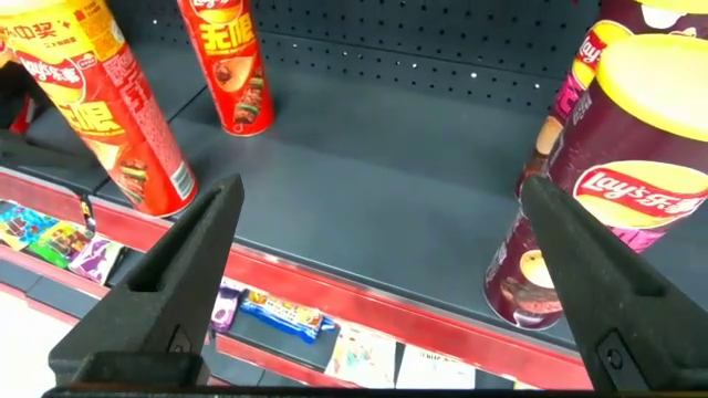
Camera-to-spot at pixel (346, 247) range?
33.7 cm.
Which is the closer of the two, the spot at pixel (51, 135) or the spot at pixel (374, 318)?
The spot at pixel (374, 318).
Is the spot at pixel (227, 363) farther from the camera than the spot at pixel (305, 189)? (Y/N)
Y.
